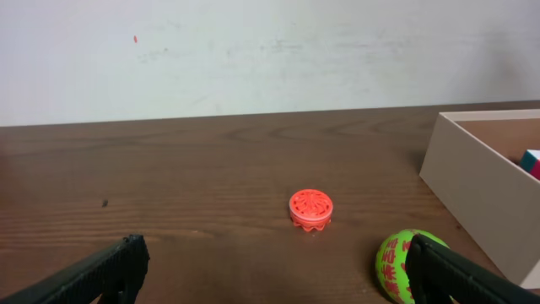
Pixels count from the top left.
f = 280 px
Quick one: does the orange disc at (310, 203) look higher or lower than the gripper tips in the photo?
Higher
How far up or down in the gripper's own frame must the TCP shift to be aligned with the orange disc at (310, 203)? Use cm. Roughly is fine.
Down by 13 centimeters
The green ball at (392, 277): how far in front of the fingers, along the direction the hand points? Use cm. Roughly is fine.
Roughly 9 centimeters
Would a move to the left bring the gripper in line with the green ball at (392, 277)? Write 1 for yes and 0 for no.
0
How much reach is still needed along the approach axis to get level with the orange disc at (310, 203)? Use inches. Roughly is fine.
Roughly 8 inches
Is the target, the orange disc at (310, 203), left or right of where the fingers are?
Right
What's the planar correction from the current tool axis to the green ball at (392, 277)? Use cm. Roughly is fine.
Right by 10 centimeters, then down by 12 centimeters
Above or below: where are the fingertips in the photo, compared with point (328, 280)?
Above
